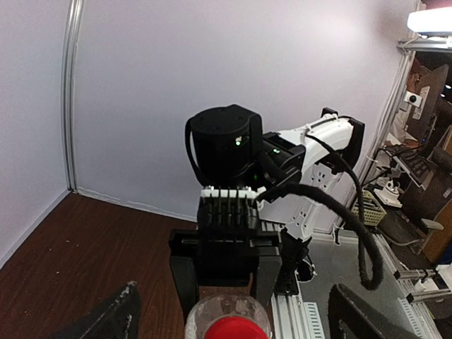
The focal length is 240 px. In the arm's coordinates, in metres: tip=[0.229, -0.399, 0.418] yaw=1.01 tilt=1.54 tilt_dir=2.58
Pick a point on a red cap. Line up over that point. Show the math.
Red cap: at (236, 328)
Going straight down, the gripper lands at: (228, 317)
Gap right in the image ≈ 0.003 m
Gap up in the image ≈ -0.005 m
Image right, in the arm's axes = (cos(yaw), sin(yaw)) = (cos(1.01), sin(1.01)) = (0.532, 0.847)
Image up, in the arm's axes = (-sin(yaw), cos(yaw)) = (-0.847, 0.532)
Move = gap right · image right + gap up · image up = 0.003 · (0.532, 0.847) + (-0.005) · (-0.847, 0.532) = (0.006, 0.000) m
New position = tip + move = (0.229, -0.399) + (0.006, 0.000) = (0.235, -0.399) m
Length of the move = √(0.006² + 0.000²) = 0.006 m
Lined up already (within 0.02 m)? 0.006 < 0.02, so yes
